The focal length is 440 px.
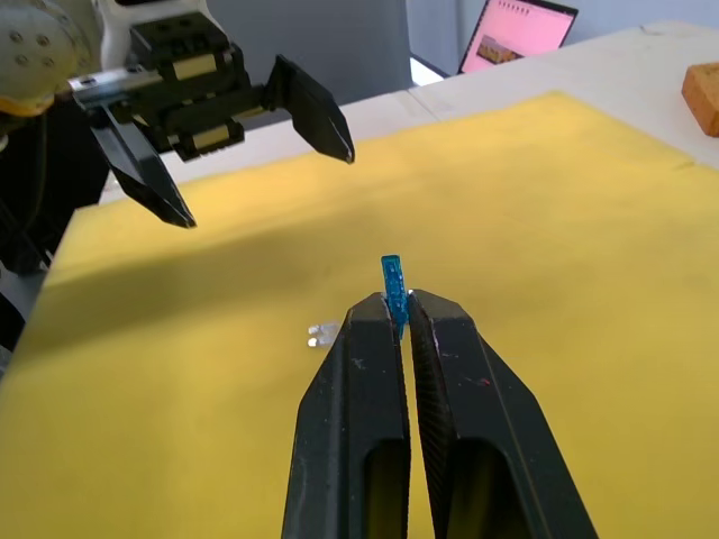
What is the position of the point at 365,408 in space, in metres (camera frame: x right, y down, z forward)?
(0.001, 0.020, 0.061)

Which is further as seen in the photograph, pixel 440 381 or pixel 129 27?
pixel 129 27

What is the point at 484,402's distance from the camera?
6.3 cm

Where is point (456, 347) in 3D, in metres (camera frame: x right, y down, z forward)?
(0.016, 0.013, 0.072)

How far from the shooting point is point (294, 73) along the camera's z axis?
223mm

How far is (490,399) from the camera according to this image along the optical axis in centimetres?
6.3

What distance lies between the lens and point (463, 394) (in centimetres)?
6.4

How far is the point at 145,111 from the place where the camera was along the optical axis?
0.207 metres

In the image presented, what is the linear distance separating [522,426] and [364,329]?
2.9 cm

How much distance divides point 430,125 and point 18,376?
418 millimetres

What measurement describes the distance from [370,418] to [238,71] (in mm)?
208

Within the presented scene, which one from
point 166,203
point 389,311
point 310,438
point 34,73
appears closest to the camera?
point 310,438

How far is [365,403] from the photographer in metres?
0.062

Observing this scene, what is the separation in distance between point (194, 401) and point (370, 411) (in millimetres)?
211

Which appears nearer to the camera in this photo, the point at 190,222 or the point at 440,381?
the point at 440,381

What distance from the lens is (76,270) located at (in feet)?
1.194

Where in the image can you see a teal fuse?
[392,288]

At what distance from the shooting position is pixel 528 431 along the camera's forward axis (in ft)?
0.200
